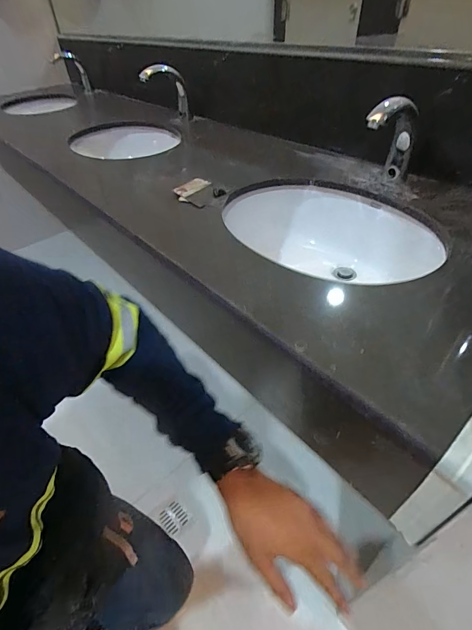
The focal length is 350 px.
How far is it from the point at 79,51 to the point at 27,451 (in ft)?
6.393

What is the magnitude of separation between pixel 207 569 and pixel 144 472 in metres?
0.367

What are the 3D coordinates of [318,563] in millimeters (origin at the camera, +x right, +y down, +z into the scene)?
(83, 252, 362)

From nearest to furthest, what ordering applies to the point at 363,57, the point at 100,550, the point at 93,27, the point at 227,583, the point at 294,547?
the point at 294,547, the point at 100,550, the point at 363,57, the point at 227,583, the point at 93,27

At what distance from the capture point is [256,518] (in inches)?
14.34

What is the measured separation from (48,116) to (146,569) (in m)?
1.746

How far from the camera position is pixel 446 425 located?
0.356 meters

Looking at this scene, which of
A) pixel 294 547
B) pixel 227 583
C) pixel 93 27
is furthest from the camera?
pixel 93 27

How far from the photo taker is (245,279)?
59.3 centimetres

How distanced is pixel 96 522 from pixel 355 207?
30.58 inches

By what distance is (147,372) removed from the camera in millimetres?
426

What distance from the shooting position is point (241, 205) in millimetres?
853

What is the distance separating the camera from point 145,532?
2.000 ft

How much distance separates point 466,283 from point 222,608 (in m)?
0.951

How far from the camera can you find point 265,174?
90.0cm

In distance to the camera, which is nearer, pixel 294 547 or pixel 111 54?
pixel 294 547

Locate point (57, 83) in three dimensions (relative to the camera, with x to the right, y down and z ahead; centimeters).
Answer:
(-89.0, -114.9, 166.1)

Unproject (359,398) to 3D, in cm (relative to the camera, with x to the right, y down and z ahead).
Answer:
(13.5, 9.1, 39.1)

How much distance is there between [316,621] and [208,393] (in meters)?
0.809

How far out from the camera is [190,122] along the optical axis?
1.269m

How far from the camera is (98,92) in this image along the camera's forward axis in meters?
1.651

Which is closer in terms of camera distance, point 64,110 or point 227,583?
point 227,583

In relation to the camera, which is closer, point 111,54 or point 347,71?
point 347,71
